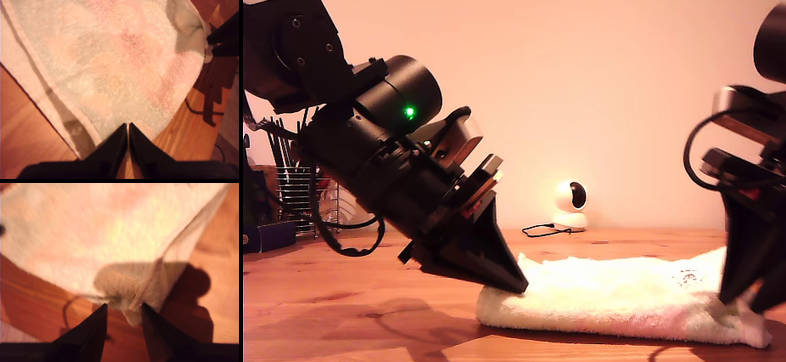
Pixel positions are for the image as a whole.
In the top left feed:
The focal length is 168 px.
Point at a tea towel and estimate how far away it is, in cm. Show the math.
Location: (123, 63)
Edges: (16, 79), (196, 79)
Size in pixels = 196 - 16 = 180 px
Physical size ~ 16.8 cm
Depth = focal length * physical size / size in pixels = 168 * 16.8 / 180 = 15.7 cm
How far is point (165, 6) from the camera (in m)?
0.214
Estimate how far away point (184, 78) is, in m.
0.176
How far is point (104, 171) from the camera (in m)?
0.061
